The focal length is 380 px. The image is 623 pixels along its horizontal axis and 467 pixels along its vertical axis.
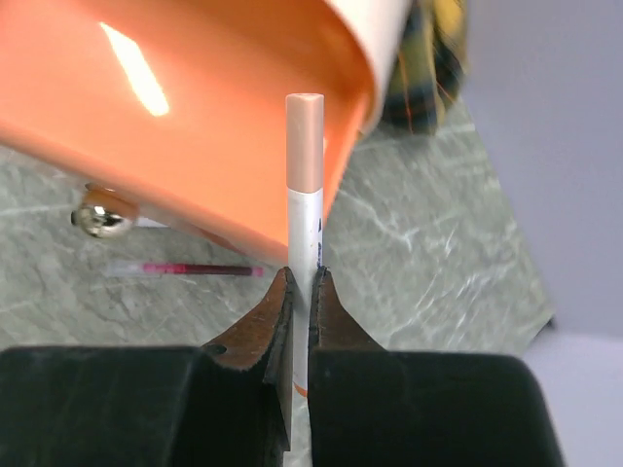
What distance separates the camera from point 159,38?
0.192 metres

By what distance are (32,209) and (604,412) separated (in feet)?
2.112

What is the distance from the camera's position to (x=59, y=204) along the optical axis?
12.65 inches

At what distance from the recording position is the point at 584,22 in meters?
0.396

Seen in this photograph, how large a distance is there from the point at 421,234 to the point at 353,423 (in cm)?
48.1

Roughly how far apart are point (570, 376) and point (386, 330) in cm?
28.9

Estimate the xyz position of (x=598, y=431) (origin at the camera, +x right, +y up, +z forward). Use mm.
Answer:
(324, -232, 440)

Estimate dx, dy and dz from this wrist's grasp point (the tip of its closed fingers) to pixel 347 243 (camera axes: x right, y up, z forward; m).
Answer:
(0.038, 0.005, 0.295)

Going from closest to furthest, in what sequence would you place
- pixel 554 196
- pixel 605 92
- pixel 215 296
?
pixel 215 296, pixel 605 92, pixel 554 196

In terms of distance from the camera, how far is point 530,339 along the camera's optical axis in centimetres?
57.6

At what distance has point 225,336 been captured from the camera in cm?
8.4

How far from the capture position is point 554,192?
1.677 feet

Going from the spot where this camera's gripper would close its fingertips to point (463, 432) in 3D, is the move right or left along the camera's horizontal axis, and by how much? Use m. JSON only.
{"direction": "right", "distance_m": 0.017}

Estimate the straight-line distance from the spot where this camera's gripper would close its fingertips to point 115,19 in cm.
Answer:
15.8

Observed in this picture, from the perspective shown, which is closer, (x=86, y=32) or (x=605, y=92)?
(x=86, y=32)

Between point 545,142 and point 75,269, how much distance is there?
0.545 metres

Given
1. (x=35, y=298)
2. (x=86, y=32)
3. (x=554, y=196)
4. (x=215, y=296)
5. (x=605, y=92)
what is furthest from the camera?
(x=554, y=196)

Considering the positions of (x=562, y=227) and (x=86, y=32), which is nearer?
(x=86, y=32)

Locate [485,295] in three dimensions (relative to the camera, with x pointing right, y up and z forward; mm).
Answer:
(235, -90, 538)

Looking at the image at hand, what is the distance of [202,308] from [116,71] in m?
0.240

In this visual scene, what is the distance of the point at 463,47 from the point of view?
49.5 cm

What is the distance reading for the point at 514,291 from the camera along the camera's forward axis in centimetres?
56.6

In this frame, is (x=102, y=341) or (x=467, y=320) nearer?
(x=102, y=341)

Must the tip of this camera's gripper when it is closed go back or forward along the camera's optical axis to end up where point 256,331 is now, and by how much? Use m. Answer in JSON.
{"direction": "back", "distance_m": 0.063}

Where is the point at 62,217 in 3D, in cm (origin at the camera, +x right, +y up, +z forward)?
(-21.8, 1.2, 32.2)

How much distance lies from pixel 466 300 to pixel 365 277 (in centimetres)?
16.8

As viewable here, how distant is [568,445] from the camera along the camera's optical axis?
44.1cm
